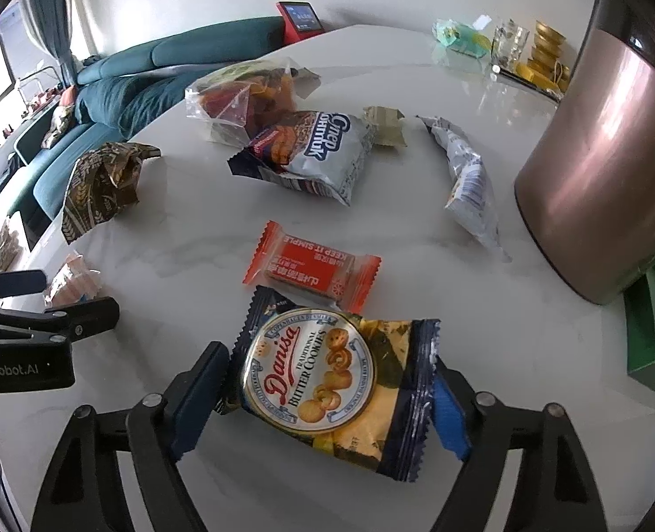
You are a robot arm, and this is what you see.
(1) Okay, the small orange wrapped bar at pixel <314, 267> versus the round white marble-patterned table at pixel <415, 249>: which one's closer to the camera?
Solution: small orange wrapped bar
(2) Quick sanity check: the twisted white wrapper at pixel <468, 183> more than 0.05 meters out from the camera?
Solution: yep
(3) Camera distance of the spot at <350, 304>? In meters, please.
Solution: 0.118
(4) Check whether the distance from the camera to the spot at <164, 321> is below 0.2 meters.
Solution: yep
(5) which is nearer, the spot at <451, 382> or the spot at <537, 187>
Solution: spot at <451, 382>
(6) Say the depth of the spot at <414, 256>. In meters, please.
Solution: 0.145
